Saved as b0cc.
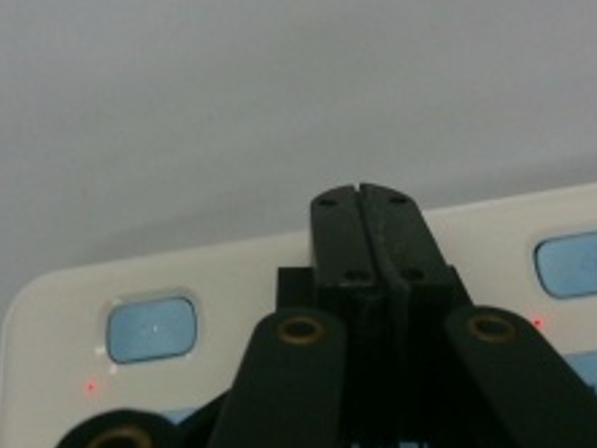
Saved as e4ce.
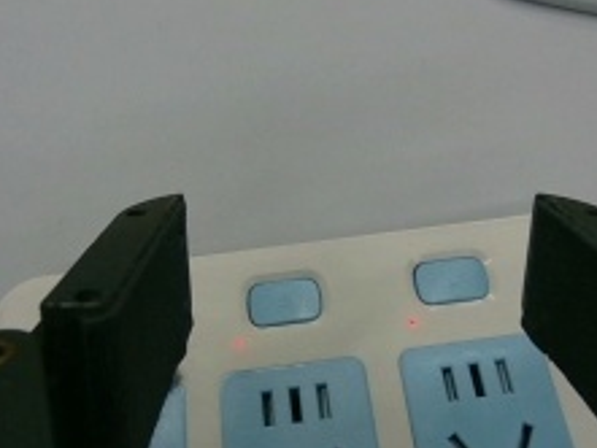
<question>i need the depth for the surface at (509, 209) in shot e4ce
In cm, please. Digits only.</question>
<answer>19.1</answer>
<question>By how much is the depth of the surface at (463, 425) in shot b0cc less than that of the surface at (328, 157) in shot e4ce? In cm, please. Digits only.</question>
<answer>13.5</answer>
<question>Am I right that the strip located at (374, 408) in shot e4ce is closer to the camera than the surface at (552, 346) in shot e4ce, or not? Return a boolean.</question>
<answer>False</answer>
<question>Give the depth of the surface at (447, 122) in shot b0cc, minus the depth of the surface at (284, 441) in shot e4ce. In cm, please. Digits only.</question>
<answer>2.3</answer>
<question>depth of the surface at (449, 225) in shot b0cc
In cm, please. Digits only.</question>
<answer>11.5</answer>
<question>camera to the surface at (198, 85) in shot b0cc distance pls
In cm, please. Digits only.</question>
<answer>17.1</answer>
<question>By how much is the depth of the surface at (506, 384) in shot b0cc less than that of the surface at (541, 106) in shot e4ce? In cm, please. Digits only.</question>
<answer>14.7</answer>
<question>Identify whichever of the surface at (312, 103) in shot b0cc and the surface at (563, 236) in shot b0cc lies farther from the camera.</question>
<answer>surface at (312, 103) in shot b0cc</answer>
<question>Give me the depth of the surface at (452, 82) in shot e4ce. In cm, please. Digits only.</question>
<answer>21.6</answer>
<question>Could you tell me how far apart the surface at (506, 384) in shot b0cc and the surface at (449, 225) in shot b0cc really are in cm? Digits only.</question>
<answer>5.6</answer>
